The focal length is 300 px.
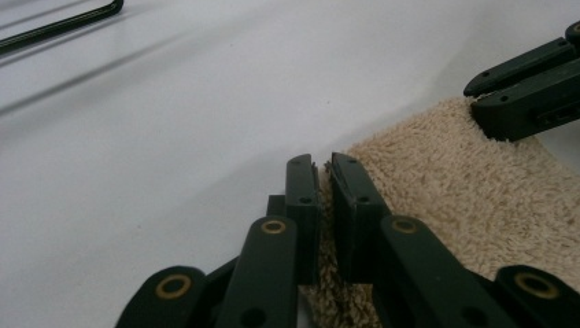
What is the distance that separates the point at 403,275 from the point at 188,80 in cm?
11.2

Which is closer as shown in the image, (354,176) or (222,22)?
(354,176)

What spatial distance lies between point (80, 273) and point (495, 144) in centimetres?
15.5

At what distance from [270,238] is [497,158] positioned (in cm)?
9.8

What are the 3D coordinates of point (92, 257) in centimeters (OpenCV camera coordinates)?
(-6.2, 2.9, 9.4)

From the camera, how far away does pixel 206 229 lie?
4.06 inches

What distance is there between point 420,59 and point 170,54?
126 mm

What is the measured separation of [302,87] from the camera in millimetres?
137

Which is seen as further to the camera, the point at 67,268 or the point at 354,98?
the point at 354,98

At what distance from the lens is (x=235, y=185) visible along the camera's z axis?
0.112 m

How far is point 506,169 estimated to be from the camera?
0.111 m

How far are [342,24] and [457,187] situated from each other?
0.105m

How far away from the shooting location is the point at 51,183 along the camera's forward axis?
0.330 ft

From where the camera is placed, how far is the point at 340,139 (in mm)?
127

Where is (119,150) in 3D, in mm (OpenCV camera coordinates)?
(-63, -5, 109)

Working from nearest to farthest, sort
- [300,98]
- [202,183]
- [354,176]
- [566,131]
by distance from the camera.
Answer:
1. [354,176]
2. [202,183]
3. [300,98]
4. [566,131]

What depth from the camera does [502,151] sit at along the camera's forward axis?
11.6 centimetres

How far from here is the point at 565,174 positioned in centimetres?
11.5

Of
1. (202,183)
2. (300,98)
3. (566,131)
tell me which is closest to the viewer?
(202,183)

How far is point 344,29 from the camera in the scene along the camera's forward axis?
158 millimetres

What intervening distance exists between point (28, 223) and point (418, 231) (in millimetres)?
115

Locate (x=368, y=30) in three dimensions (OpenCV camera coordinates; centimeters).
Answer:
(4.3, -7.2, 16.1)

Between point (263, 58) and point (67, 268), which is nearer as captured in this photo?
point (67, 268)
